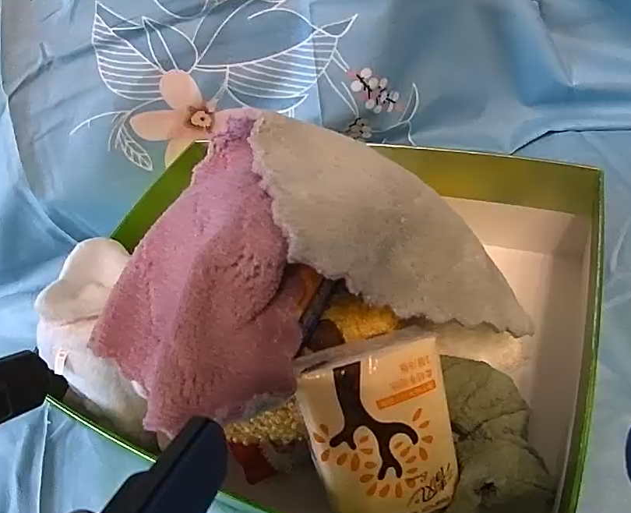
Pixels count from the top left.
Tell me how far into the scene pixel (623,371) sits, measured from the camera.
[A] 8.5 inches
[B] 5.8 inches
[C] 18.0 inches
[D] 12.4 inches
-> [A] 8.5 inches
Tell me how far into the scene pixel (318,314) sits, measured from the camera.
[A] 4.9 inches
[B] 7.1 inches
[C] 3.4 inches
-> [B] 7.1 inches
Tell me how far into the scene pixel (346,221) sits, measured from the camera.
[A] 5.9 inches
[B] 11.4 inches
[C] 3.1 inches
-> [A] 5.9 inches
Tell me how far into the scene pixel (228,307) sits, measured from the camera.
[A] 6.0 inches
[B] 8.9 inches
[C] 4.1 inches
[D] 13.1 inches
-> [A] 6.0 inches
Tell me how far into the scene pixel (160,142) sits, measured from the camera.
[A] 13.4 inches
[B] 6.2 inches
-> [A] 13.4 inches
